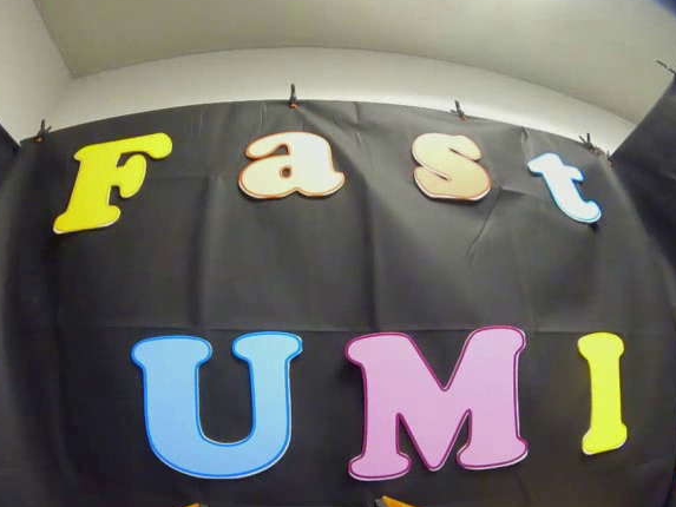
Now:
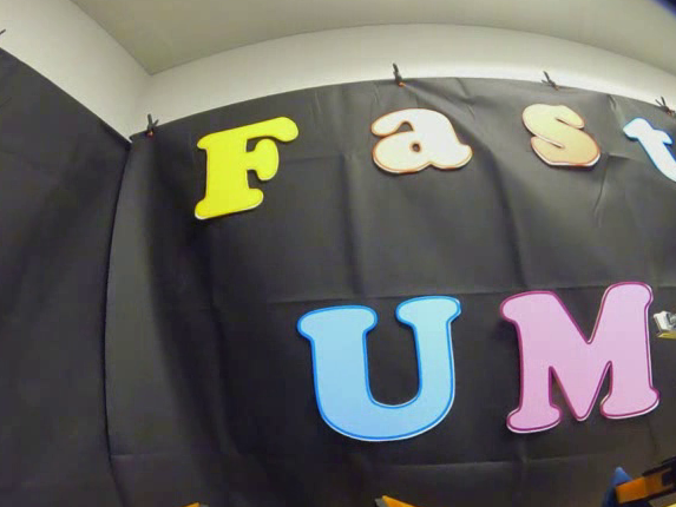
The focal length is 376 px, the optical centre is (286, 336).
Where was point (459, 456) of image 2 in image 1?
[299, 500]
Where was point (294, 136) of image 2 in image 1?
[166, 153]
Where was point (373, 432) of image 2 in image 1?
[204, 468]
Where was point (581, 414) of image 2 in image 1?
[433, 464]
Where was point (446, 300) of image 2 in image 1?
[287, 336]
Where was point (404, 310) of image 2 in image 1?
[240, 345]
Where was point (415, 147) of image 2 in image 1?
[285, 172]
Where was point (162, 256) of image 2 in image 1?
[19, 268]
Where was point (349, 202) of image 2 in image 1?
[203, 226]
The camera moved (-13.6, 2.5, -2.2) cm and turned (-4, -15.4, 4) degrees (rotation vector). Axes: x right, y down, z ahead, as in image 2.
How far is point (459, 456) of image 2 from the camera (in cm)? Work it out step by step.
Same point in image 1: (299, 500)
Lens distortion: too large to triangulate
Depth ≈ 68.3 cm
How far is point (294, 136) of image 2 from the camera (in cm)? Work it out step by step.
Same point in image 1: (166, 153)
Lens distortion: too large to triangulate
Depth ≈ 86.3 cm
